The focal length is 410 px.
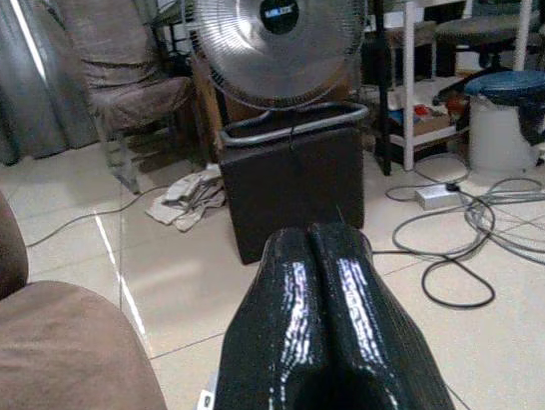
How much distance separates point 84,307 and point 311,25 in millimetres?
813

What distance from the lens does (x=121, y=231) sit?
1360 mm

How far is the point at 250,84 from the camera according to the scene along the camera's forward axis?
1010 millimetres

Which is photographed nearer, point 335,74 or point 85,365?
point 85,365

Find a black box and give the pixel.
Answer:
[297,181]

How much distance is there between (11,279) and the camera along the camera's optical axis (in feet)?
1.624

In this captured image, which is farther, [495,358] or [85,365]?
[495,358]

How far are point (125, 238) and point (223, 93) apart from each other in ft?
1.874

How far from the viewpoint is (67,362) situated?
0.383m

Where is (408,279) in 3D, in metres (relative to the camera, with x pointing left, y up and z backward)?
(-0.312, -0.171, -0.929)

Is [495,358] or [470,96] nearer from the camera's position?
[495,358]

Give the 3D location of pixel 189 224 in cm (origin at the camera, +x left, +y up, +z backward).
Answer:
(26.9, -6.3, -131.4)

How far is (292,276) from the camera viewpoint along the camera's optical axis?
69mm

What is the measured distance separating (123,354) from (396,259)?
2.472 feet

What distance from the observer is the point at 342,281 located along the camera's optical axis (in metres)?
0.068

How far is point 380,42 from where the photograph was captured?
127.9 centimetres

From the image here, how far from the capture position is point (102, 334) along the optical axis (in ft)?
1.375

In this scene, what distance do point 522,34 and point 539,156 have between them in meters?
0.427
